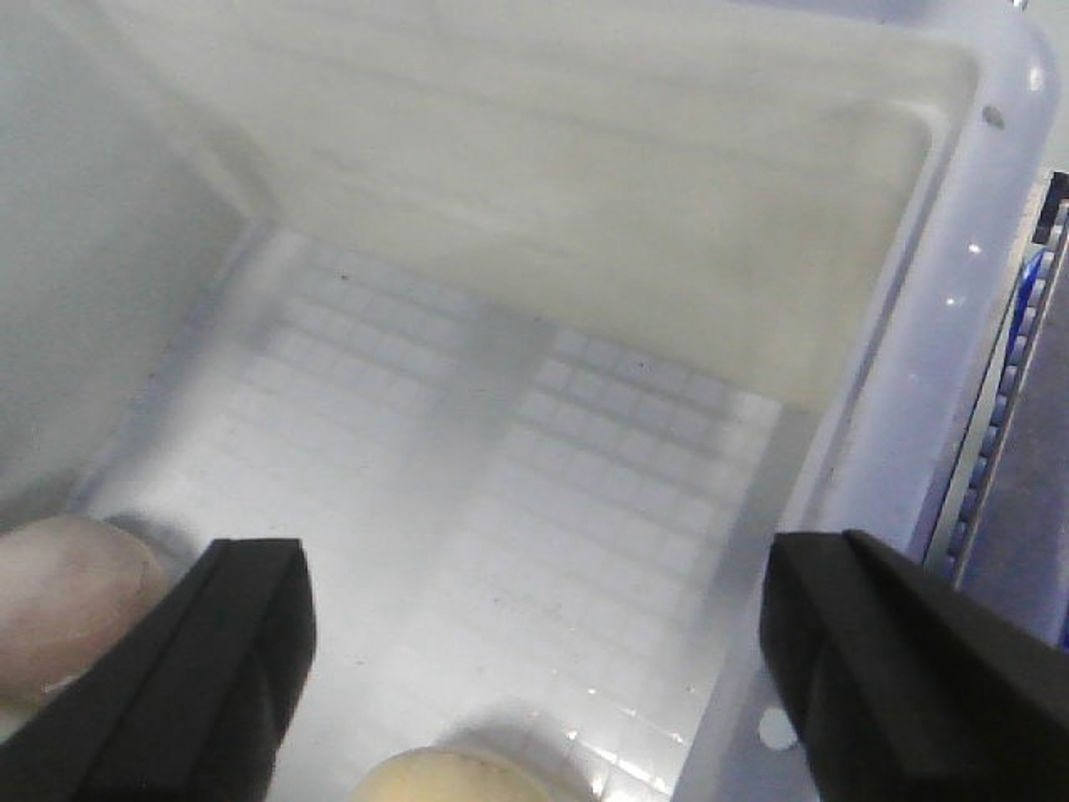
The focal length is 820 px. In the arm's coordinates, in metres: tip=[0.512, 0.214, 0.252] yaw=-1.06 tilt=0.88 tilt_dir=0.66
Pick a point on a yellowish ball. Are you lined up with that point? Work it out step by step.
Yellowish ball: at (460, 777)
Spot straight below the gripper: (621, 737)
Error right in the picture: about -0.050 m
Error up in the picture: about -0.018 m
Picture right, in the arm's axes = (cos(yaw), sin(yaw)) = (cos(-1.06), sin(-1.06)) = (0.489, -0.872)
Picture up, in the arm's axes = (-sin(yaw), cos(yaw)) = (0.872, 0.489)
Move = error right * picture right + error up * picture up = -0.050 * (0.489, -0.872) + (-0.018) * (0.872, 0.489) = (-0.040, 0.035) m
Goal = tip + move = (0.512, 0.214) + (-0.040, 0.035) = (0.472, 0.249) m
Length of the move = sqrt((-0.040)^2 + 0.035^2) = 0.053 m
Lined up (within 0.02 m)? 0.053 >= 0.02, so no
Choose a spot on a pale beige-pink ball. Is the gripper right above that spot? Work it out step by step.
Pale beige-pink ball: at (59, 610)
Spot straight below the gripper: (621, 737)
Error right in the picture: about -0.215 m
Error up in the picture: about 0.041 m
Picture right, in the arm's axes = (cos(yaw), sin(yaw)) = (cos(-1.06), sin(-1.06)) = (0.489, -0.872)
Picture up, in the arm's axes = (-sin(yaw), cos(yaw)) = (0.872, 0.489)
Move = error right * picture right + error up * picture up = -0.215 * (0.489, -0.872) + 0.041 * (0.872, 0.489) = (-0.069, 0.208) m
Goal = tip + move = (0.512, 0.214) + (-0.069, 0.208) = (0.443, 0.422) m
Length of the move = sqrt((-0.069)^2 + 0.208^2) = 0.219 m
Lined up (within 0.02 m)? 0.219 >= 0.02, so no
